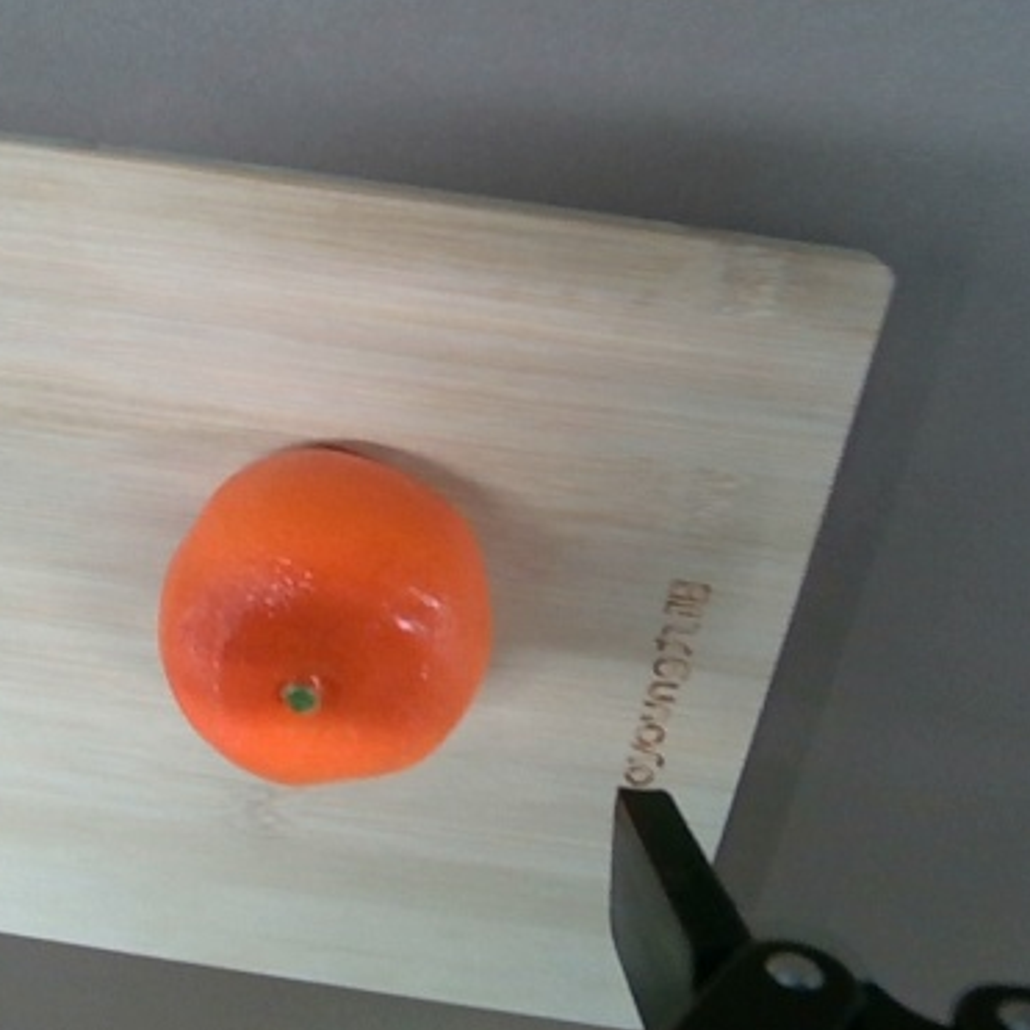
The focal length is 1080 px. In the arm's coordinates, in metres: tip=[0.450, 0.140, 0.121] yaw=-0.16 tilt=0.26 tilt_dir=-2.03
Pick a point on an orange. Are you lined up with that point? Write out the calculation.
Orange: at (322, 602)
Going straight down, the gripper lands at: (336, 650)
Gap right in the image ≈ -0.003 m
Gap up in the image ≈ 0.011 m
Image right, in the arm's axes = (cos(yaw), sin(yaw)) = (cos(-0.16), sin(-0.16)) = (0.987, -0.159)
Image up, in the arm's axes = (-sin(yaw), cos(yaw)) = (0.159, 0.987)
Move = gap right × image right + gap up × image up = -0.003 × (0.987, -0.159) + 0.011 × (0.159, 0.987) = (-0.001, 0.011) m
New position = tip + move = (0.450, 0.140) + (-0.001, 0.011) = (0.449, 0.151) m
Distance to move = √((-0.001)² + 0.011²) = 0.011 m
Lined up (within 0.02 m)? 0.011 < 0.02, so yes
